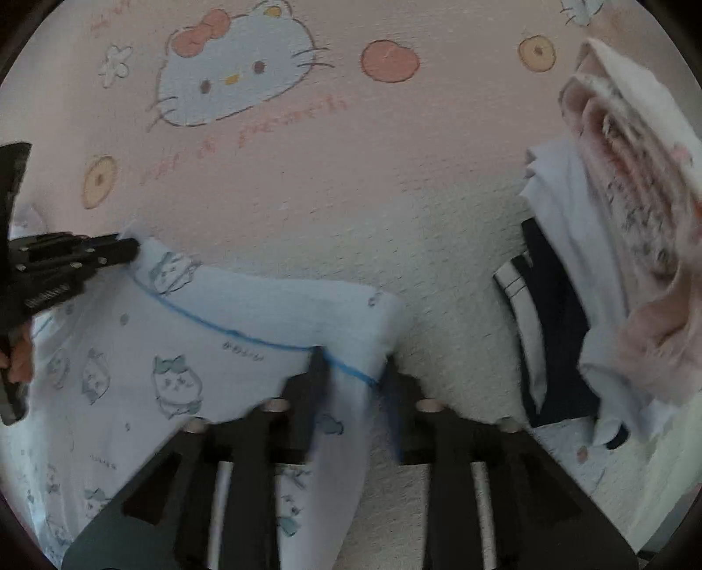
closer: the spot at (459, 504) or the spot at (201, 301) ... the spot at (459, 504)
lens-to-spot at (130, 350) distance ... 14 cm
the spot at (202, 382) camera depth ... 13 cm
